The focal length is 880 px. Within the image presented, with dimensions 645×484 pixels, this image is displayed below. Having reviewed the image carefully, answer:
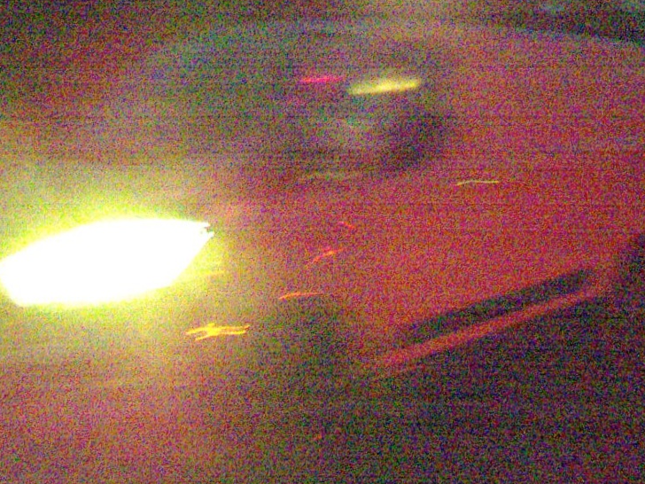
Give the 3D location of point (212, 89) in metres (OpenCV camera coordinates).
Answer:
(-0.65, -0.87, 5.10)

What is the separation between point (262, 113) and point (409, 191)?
934 millimetres

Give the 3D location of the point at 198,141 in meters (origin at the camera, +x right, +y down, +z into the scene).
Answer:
(-0.65, -0.50, 4.54)

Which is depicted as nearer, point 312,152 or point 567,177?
point 312,152

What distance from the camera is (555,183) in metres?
4.74

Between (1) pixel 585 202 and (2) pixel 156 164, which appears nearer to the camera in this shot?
(2) pixel 156 164

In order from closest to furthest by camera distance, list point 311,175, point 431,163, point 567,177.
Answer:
1. point 311,175
2. point 431,163
3. point 567,177

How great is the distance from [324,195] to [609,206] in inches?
86.6

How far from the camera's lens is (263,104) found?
4.55 meters

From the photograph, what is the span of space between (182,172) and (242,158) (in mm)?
303

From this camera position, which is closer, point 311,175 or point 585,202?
point 311,175

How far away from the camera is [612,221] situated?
5223mm

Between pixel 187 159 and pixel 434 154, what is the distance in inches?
47.3

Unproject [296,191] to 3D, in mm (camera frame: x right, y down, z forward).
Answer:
(-114, -212, 3758)

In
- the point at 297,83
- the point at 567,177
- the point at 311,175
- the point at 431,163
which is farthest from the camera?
the point at 297,83

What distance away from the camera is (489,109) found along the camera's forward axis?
4.65m

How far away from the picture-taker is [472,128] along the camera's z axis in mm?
4771

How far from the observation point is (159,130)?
503 cm

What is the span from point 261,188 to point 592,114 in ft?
7.62

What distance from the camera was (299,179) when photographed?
147 inches

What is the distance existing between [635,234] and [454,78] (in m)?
1.53

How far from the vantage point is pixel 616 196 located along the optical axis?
5236 mm

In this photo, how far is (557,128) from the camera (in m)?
4.85
